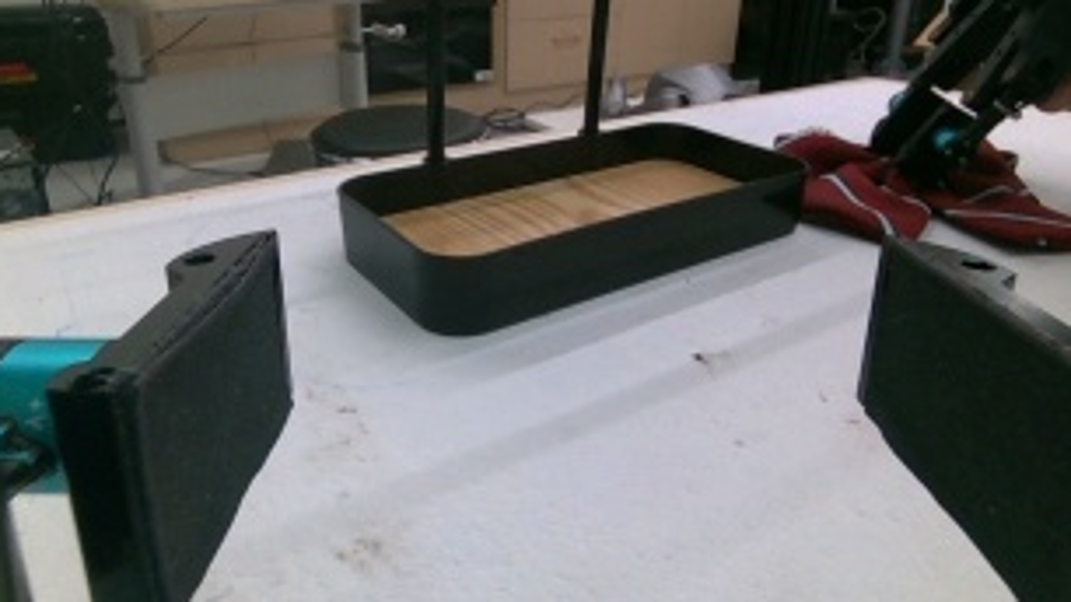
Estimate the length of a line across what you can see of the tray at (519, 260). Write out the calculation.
Real size ≈ 19.7 cm
Edge pixels: (356, 267), (803, 183)
Size in pixels = √((803 - 356)² + (267 - 183)²) = 455 px
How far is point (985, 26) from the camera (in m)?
0.37
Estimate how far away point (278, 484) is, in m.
0.20
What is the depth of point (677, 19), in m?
3.33
